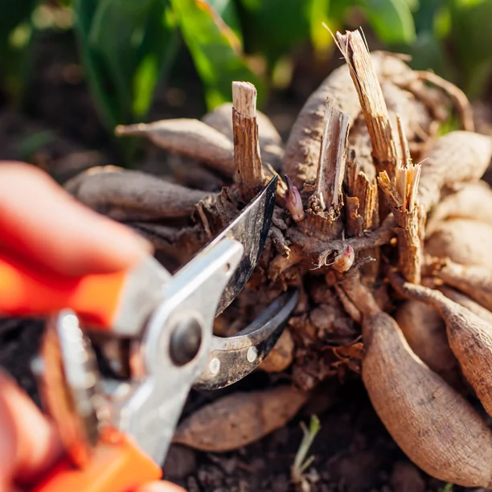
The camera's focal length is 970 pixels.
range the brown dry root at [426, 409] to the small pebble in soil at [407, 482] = 47 mm.
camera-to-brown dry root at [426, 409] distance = 399 mm.
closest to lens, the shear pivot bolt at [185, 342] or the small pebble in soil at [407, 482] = The shear pivot bolt.
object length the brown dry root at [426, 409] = 100 mm.
